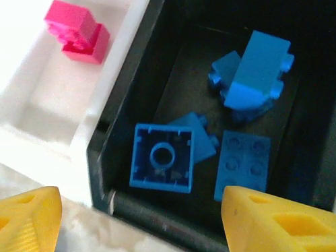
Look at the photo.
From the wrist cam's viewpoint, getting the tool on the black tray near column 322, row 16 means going up.
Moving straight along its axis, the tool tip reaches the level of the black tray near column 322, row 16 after 4 inches.
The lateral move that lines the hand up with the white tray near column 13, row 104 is 5 inches left.
